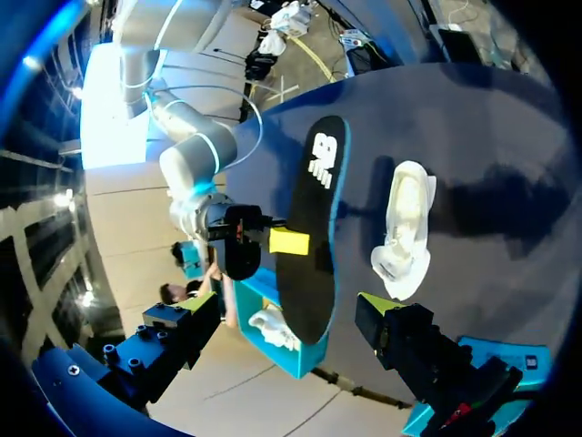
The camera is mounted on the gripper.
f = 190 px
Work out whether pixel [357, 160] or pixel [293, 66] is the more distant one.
pixel [293, 66]
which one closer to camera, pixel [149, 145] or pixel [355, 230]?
pixel [355, 230]
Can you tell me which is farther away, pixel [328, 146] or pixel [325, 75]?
pixel [325, 75]
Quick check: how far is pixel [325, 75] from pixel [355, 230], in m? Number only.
1.49
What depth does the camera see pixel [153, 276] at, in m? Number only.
1.91
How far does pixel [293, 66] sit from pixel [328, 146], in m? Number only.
2.00
